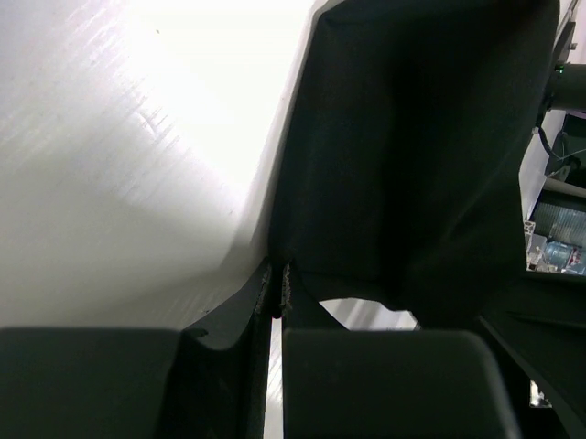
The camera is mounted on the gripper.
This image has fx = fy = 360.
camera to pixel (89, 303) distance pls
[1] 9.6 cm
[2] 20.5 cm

1

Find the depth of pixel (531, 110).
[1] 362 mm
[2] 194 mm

2

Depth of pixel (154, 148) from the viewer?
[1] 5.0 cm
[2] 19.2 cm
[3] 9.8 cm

3

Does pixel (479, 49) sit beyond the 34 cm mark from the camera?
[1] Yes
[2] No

2

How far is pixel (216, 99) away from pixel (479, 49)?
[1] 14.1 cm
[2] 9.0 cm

1

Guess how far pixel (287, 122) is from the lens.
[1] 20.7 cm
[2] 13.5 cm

2

